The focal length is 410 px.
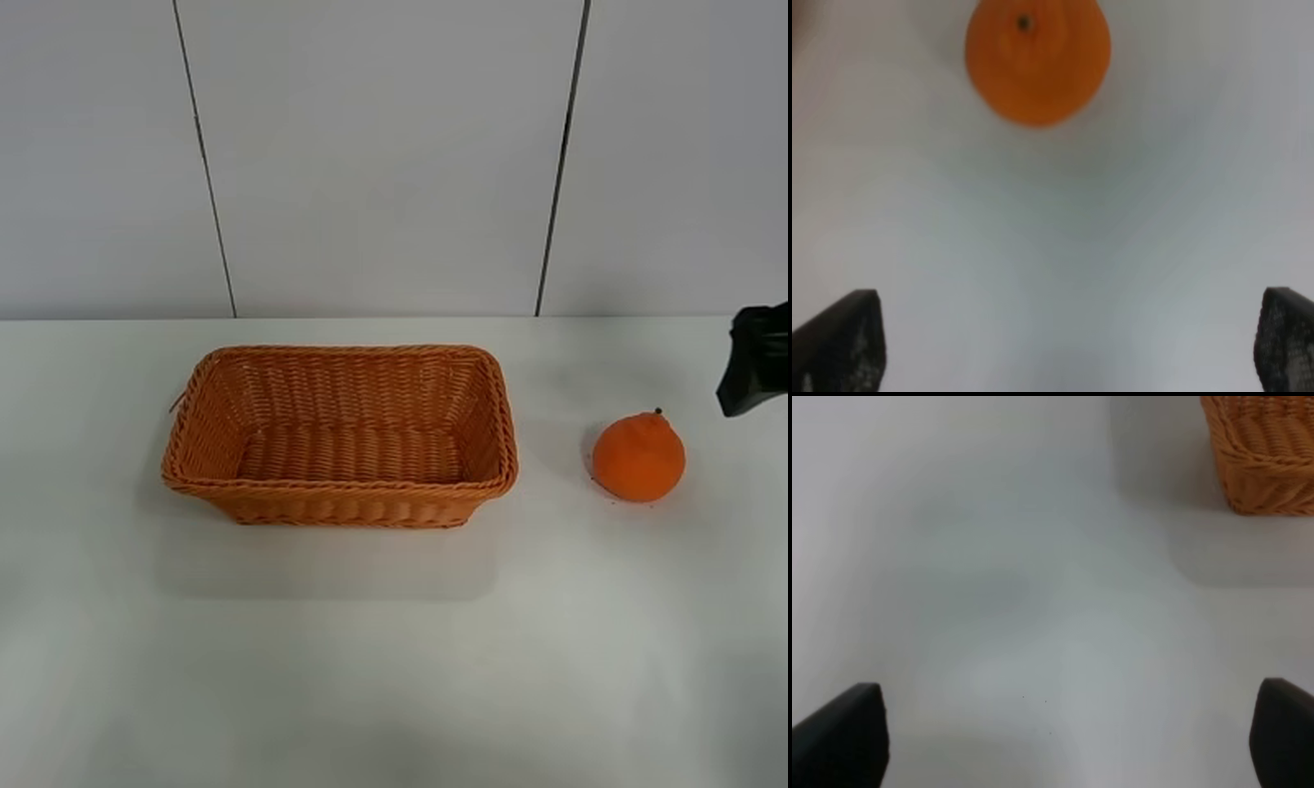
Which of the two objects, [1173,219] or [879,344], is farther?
[1173,219]

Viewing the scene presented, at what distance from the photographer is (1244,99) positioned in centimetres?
29.4

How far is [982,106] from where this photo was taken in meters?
0.300

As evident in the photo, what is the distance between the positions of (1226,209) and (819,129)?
30.3 centimetres

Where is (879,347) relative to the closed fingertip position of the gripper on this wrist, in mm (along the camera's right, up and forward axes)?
(-50, -4, -8)

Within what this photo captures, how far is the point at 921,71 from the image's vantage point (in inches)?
11.80

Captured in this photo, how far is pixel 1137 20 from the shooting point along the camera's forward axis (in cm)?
29.4

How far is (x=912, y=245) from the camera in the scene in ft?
1.004

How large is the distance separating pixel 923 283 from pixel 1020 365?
9.5 centimetres

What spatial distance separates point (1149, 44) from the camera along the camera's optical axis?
294 millimetres

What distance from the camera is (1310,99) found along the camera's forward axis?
0.959ft

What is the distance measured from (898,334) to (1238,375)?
0.254 meters

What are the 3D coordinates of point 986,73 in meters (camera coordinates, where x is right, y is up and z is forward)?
(-0.048, 0.078, 0.295)

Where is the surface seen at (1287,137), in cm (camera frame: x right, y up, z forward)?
(16.7, 3.2, 29.4)

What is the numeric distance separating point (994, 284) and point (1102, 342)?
91 mm

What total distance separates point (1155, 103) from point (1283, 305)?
21.0 centimetres

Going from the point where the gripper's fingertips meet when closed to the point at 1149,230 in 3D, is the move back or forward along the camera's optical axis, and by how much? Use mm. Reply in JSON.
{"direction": "forward", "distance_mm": 184}

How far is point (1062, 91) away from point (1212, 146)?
0.375 ft

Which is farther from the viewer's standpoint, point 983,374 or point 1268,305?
point 983,374

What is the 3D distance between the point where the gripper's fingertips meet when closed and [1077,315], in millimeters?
199

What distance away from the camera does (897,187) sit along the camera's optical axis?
304 mm

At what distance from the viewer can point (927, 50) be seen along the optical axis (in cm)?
29.9

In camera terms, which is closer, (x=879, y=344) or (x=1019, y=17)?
(x=879, y=344)

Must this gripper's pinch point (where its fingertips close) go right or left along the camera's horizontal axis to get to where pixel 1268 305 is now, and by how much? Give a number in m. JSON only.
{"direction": "right", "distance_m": 0.053}

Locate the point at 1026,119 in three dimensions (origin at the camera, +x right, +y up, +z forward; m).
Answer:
(-0.019, 0.045, 0.298)
